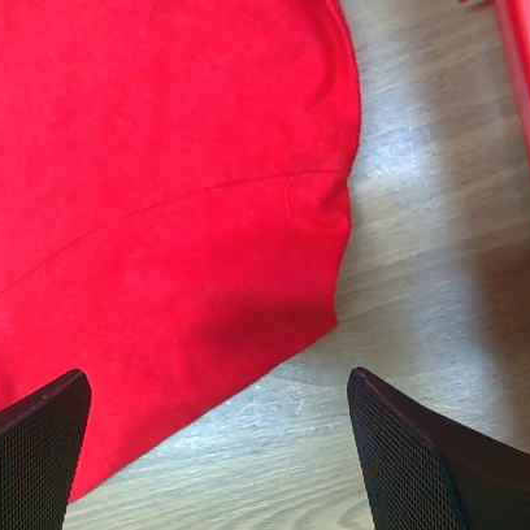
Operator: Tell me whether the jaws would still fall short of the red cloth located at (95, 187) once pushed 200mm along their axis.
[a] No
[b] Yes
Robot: [a]
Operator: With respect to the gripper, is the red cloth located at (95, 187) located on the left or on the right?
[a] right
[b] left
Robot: [b]
